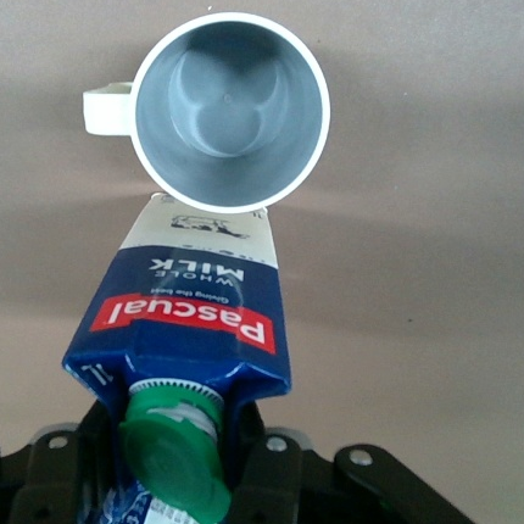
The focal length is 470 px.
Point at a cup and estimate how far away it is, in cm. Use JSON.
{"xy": [229, 111], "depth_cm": 28.2}
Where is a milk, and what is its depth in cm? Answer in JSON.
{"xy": [187, 312], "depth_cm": 15.2}
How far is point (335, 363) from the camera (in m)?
0.349
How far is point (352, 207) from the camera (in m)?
0.303
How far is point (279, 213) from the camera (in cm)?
30.7
